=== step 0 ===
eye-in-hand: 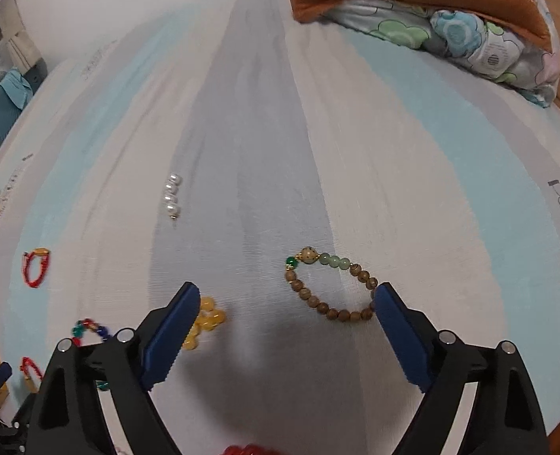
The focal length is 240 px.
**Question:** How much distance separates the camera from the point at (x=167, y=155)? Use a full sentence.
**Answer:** The distance from the camera to the point at (x=167, y=155) is 24.1 centimetres.

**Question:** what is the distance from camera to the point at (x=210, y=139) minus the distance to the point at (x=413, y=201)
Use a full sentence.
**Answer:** The depth gap between the point at (x=413, y=201) and the farther point at (x=210, y=139) is 5.7 centimetres.

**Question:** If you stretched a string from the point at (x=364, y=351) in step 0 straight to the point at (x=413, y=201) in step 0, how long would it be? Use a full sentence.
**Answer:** The distance of the point at (x=364, y=351) in step 0 from the point at (x=413, y=201) in step 0 is about 13.1 centimetres.

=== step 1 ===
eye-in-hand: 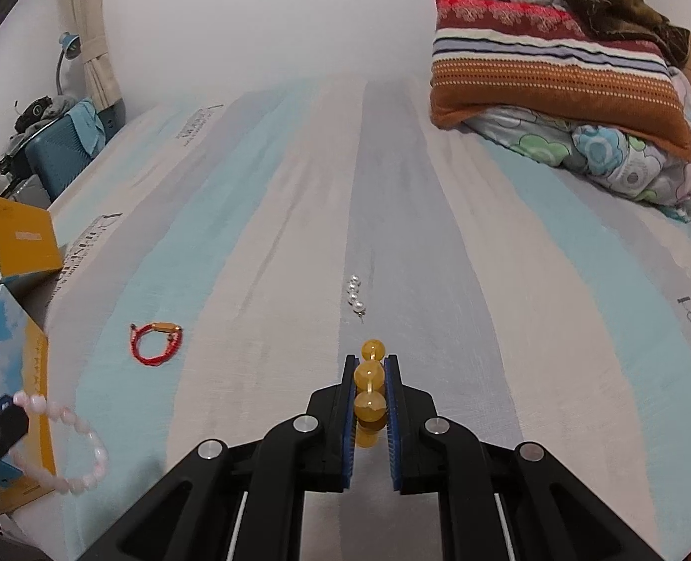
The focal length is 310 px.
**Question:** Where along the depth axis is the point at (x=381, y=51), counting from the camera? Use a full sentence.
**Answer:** From the lens, the point at (x=381, y=51) is about 84.3 centimetres away.

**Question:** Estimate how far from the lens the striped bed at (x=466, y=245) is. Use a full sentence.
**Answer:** The estimated depth of the striped bed at (x=466, y=245) from the camera is 35.8 centimetres.

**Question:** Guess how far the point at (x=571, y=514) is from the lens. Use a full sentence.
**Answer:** In camera coordinates, the point at (x=571, y=514) has a depth of 3.9 centimetres.

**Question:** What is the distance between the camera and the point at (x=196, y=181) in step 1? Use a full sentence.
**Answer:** The camera is separated from the point at (x=196, y=181) in step 1 by 54.4 centimetres.

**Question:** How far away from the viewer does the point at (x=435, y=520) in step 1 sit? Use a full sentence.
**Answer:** The point at (x=435, y=520) in step 1 is at a depth of 16.0 centimetres.

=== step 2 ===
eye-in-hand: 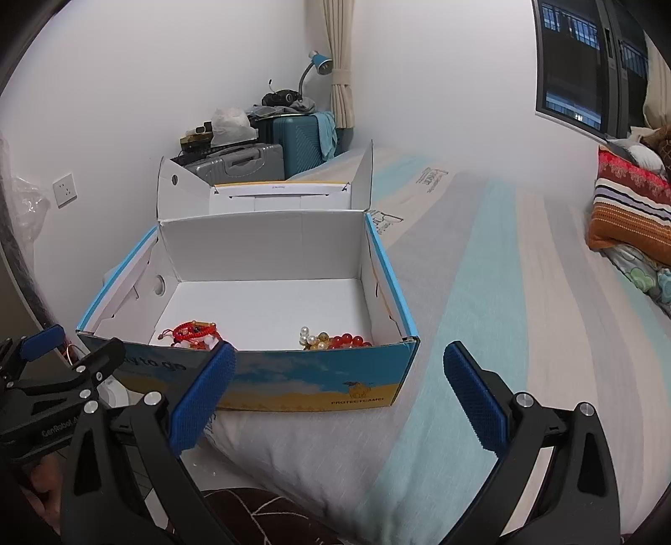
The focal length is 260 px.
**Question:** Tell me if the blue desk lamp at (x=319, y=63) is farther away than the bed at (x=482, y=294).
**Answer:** yes

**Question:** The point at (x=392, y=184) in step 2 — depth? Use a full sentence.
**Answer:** From the look of it, the point at (x=392, y=184) in step 2 is 92.6 centimetres from the camera.

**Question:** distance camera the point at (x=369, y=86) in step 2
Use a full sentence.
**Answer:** The z-distance from the camera to the point at (x=369, y=86) in step 2 is 111.5 centimetres.

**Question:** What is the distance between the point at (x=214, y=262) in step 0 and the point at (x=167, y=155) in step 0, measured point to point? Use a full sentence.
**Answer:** The distance separating the point at (x=214, y=262) in step 0 and the point at (x=167, y=155) in step 0 is roughly 14.5 centimetres.

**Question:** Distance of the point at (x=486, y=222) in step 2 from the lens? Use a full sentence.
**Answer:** The range from the camera to the point at (x=486, y=222) in step 2 is 69.5 centimetres.

